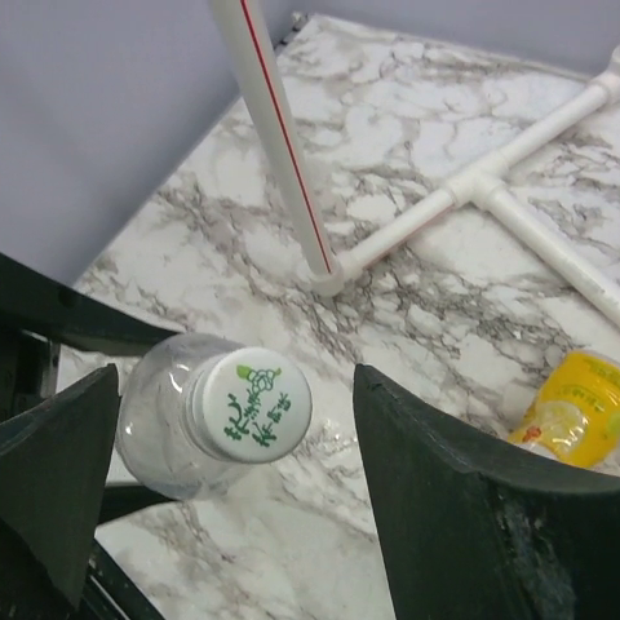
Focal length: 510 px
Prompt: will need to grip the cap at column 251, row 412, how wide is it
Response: 30 millimetres

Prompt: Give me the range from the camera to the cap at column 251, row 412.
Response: 125 millimetres

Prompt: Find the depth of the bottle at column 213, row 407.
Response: 123 millimetres

